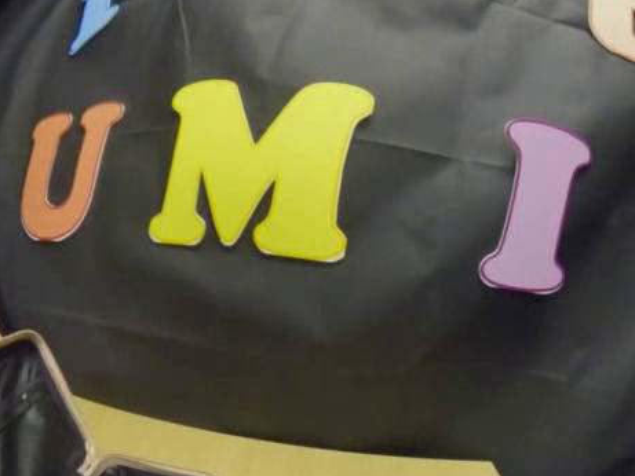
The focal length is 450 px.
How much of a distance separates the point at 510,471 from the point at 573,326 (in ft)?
1.163

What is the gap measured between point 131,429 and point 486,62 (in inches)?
37.94

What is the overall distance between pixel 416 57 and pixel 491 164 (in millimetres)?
248

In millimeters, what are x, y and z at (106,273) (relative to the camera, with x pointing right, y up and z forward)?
(-386, -42, 772)

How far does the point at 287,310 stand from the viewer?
73.4 cm

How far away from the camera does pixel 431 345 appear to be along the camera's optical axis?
28.31 inches

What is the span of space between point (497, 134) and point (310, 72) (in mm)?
327

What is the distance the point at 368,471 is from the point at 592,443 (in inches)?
18.91

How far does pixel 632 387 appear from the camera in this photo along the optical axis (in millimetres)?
687

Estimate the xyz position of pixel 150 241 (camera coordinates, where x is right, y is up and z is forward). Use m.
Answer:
(-0.290, 0.012, 0.763)

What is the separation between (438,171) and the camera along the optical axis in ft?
2.326

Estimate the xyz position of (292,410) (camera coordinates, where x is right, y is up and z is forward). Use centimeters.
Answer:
(-5.0, -33.6, 74.1)

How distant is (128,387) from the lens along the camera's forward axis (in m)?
0.767

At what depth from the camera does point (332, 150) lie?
2.375 feet

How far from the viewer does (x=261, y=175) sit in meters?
0.735

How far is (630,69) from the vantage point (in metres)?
0.678

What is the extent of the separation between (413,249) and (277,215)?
225mm

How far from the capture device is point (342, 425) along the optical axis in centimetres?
73.5
